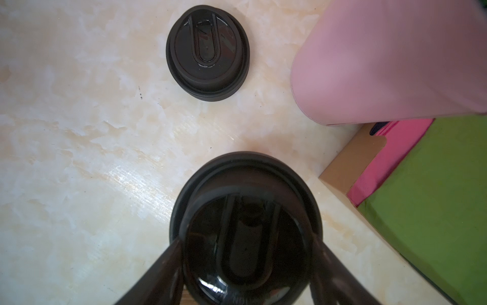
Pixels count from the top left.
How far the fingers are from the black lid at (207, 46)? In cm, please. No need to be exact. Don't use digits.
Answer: Seventeen centimetres
